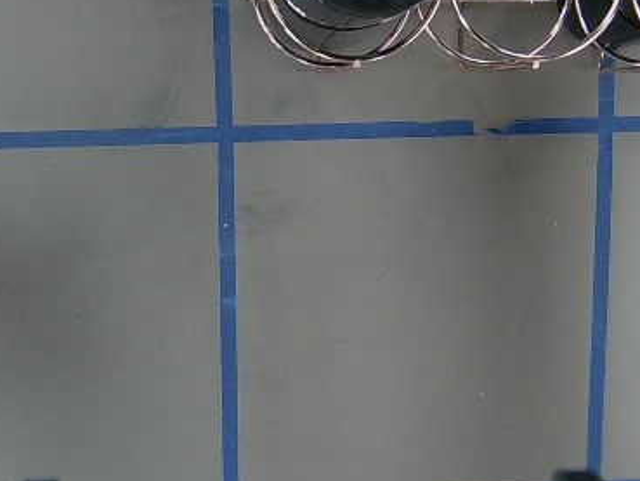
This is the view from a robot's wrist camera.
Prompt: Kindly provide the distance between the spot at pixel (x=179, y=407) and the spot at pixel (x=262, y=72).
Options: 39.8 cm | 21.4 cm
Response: 21.4 cm

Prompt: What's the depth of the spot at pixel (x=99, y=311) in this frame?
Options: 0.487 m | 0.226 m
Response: 0.487 m

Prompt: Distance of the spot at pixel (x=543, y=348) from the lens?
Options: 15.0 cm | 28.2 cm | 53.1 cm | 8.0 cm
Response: 53.1 cm

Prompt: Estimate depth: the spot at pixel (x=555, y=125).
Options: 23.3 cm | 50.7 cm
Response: 50.7 cm

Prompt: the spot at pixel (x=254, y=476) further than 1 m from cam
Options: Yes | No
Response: No

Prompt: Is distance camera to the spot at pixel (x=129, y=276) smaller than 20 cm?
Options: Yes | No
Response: No

